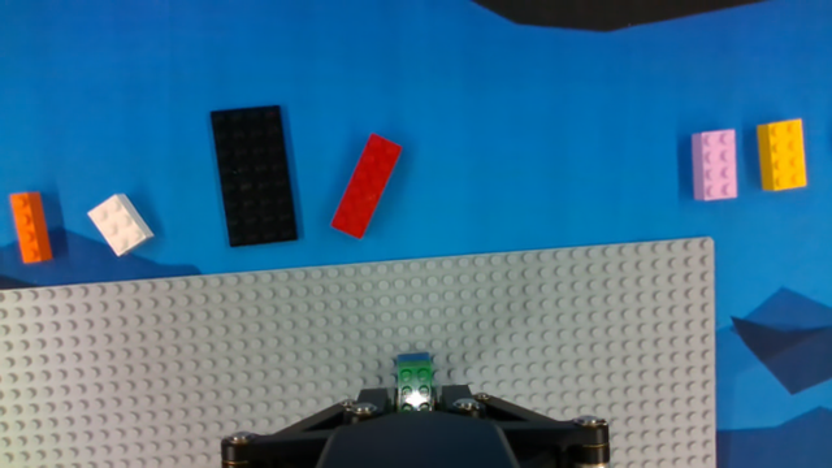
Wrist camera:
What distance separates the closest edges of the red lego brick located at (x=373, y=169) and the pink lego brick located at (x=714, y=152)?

~14 cm

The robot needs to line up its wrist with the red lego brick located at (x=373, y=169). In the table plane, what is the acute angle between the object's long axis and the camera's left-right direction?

~66°

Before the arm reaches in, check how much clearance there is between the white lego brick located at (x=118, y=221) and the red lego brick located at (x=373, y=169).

~8 cm

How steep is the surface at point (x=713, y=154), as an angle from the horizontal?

~3°

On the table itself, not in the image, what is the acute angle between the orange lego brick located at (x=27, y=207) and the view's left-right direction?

~81°

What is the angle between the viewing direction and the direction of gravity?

~5°

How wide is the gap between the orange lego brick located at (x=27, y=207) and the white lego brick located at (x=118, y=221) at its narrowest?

~2 cm

